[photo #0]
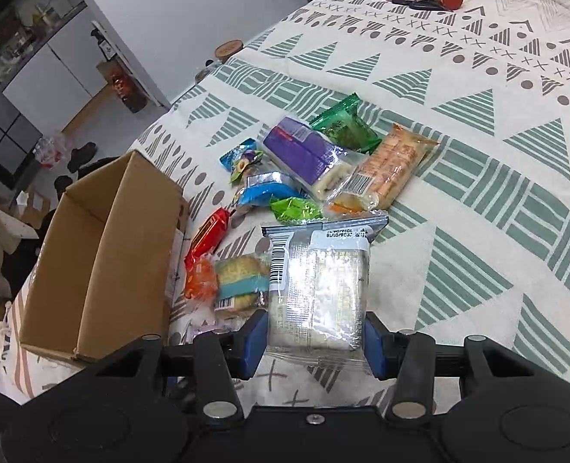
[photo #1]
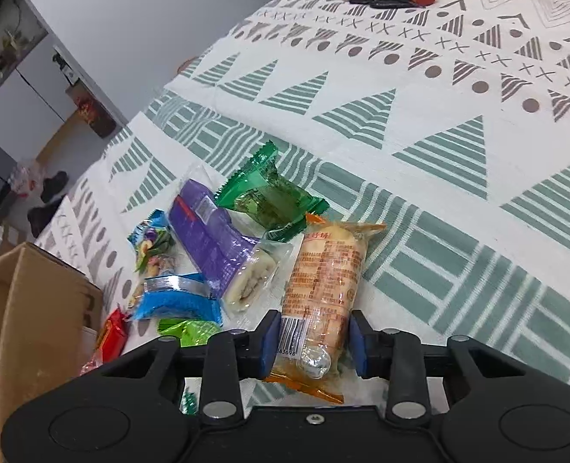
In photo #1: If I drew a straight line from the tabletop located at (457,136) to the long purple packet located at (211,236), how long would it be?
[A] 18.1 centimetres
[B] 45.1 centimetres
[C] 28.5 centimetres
[A]
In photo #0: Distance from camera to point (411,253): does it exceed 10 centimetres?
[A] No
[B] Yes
[B]
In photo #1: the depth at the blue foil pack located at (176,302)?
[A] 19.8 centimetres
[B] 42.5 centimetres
[A]
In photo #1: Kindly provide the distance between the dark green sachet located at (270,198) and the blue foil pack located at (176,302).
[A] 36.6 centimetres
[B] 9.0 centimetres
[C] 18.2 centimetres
[B]
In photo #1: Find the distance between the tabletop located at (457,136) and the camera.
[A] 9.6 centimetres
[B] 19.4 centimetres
[B]
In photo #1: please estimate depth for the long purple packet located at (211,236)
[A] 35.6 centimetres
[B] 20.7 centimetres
[B]
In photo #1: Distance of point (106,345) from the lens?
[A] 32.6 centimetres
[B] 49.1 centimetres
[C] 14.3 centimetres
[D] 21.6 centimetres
[D]
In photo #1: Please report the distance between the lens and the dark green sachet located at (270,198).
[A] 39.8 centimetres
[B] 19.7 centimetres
[B]
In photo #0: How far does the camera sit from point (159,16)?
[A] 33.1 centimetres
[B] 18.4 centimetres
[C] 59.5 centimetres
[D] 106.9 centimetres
[D]
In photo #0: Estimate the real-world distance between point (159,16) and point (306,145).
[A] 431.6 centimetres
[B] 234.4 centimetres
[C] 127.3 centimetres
[C]
